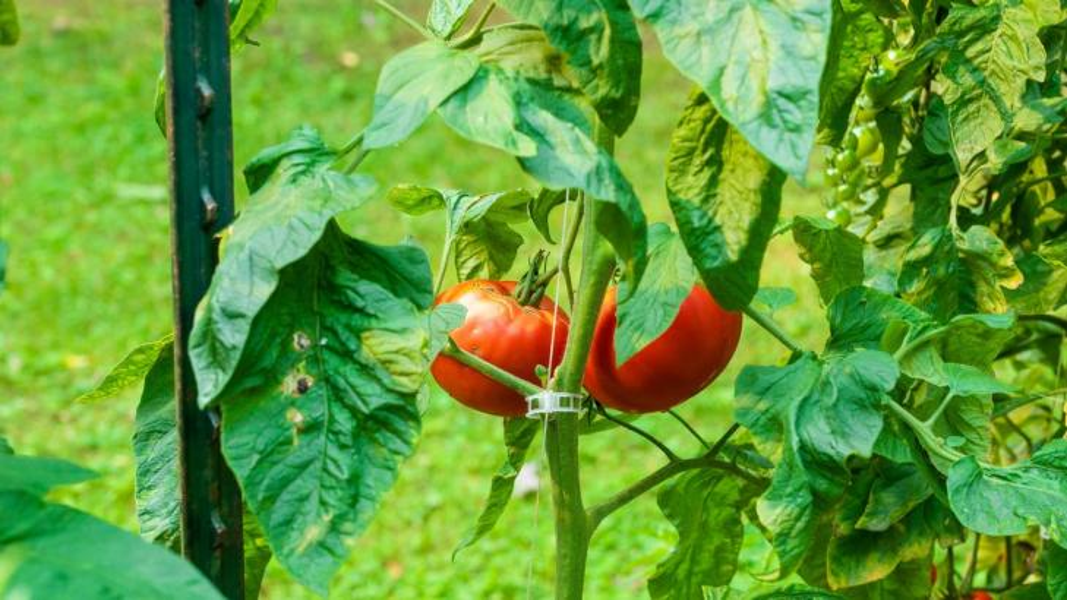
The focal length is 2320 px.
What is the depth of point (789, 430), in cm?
110.6
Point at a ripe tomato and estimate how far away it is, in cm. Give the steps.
Pixel: (663, 356)
Endpoints: (586, 388), (739, 324)
Size in pixels = sqrt((739 - 586)^2 + (388 - 324)^2) = 166 px
True size ≈ 8.6 cm
Distance from the camera = focal length * true size / size in pixels = 2320 * 8.6 / 166 = 120.2 cm
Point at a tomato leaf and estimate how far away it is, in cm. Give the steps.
Pixel: (328, 397)
Endpoints: (287, 567), (366, 245)
Size in pixels = sqrt((366 - 287)^2 + (567 - 245)^2) = 332 px
True size ≈ 14.2 cm
Distance from the camera = focal length * true size / size in pixels = 2320 * 14.2 / 332 = 99.2 cm
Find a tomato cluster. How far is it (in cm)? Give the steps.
Pixel: (603, 376)
Endpoints: (439, 356), (732, 356)
Size in pixels = 732 - 439 = 293 px
True size ≈ 15.3 cm
Distance from the camera = focal length * true size / size in pixels = 2320 * 15.3 / 293 = 121.1 cm
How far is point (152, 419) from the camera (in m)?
1.12
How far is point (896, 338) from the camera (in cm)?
119.1
